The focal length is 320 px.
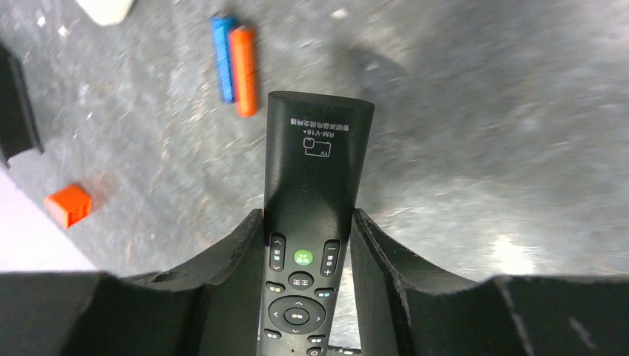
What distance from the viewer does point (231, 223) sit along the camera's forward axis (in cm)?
25.9

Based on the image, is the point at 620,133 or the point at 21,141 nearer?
the point at 620,133

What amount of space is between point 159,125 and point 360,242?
0.612 feet

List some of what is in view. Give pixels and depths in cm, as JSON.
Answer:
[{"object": "remote", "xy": [315, 159], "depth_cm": 12.1}, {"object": "orange battery", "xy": [244, 69], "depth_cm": 15.5}, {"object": "blue battery", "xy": [222, 58], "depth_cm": 15.7}]

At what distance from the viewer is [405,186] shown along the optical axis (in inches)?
6.09

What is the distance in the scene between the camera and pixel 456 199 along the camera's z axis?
14.5 cm

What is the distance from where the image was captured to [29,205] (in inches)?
25.09

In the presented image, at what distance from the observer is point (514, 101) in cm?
11.2

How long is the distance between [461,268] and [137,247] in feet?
1.31

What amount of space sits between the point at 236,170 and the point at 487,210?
0.15 metres

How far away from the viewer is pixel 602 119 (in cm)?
10.2

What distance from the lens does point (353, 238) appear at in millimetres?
130

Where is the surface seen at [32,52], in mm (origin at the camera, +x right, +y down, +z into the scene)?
(-239, -108, 271)

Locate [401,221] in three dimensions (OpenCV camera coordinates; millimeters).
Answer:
(46, 22, 168)

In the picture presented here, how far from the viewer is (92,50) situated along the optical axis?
8.86 inches

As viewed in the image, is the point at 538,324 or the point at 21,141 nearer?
the point at 538,324

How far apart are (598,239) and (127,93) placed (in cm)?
28.2

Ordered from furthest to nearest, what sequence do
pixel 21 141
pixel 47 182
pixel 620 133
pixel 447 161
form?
pixel 47 182 > pixel 21 141 > pixel 447 161 > pixel 620 133
